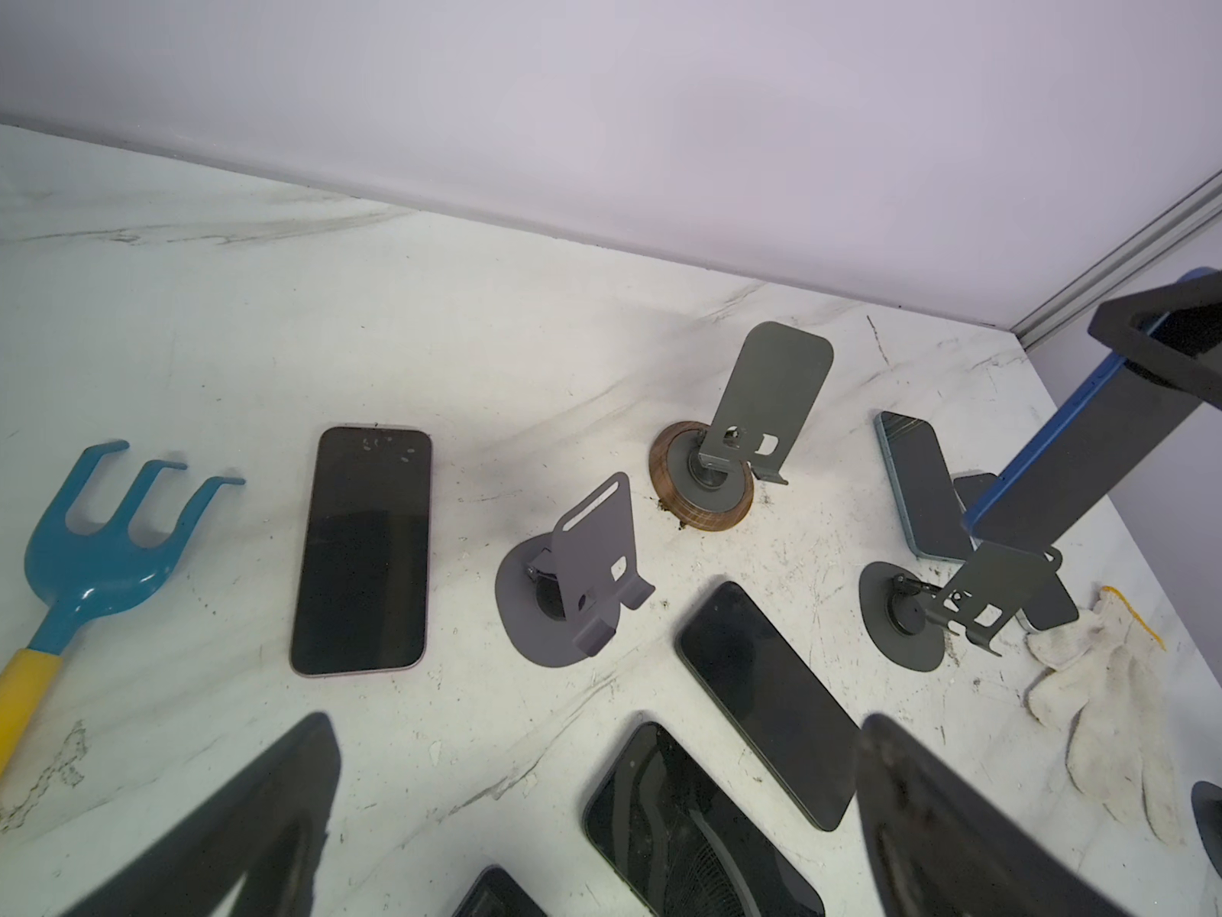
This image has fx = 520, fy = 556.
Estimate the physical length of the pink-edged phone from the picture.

145 mm.

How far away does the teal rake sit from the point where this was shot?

268 mm.

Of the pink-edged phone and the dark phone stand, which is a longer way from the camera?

The dark phone stand.

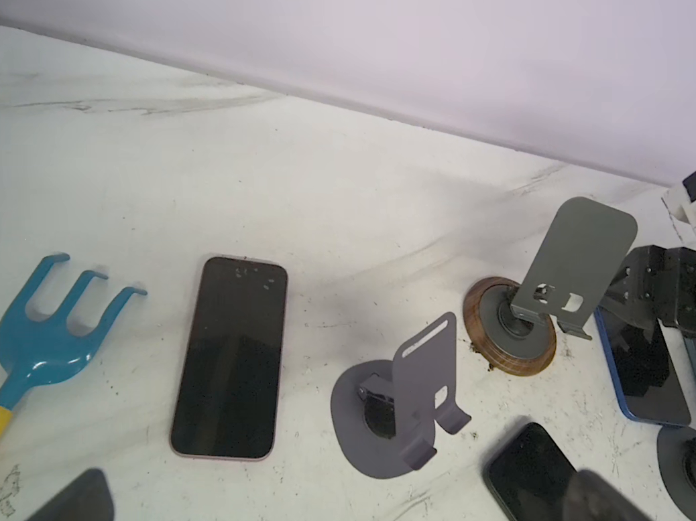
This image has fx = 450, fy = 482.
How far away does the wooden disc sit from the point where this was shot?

403 mm.

